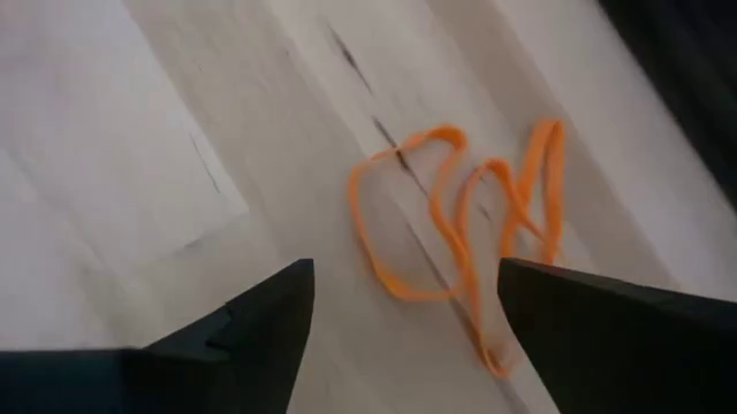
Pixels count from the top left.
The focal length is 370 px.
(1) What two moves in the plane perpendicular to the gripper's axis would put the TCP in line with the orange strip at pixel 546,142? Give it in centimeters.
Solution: right by 6.1 cm; up by 2.8 cm
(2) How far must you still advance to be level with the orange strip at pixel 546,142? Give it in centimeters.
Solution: approx. 5.7 cm
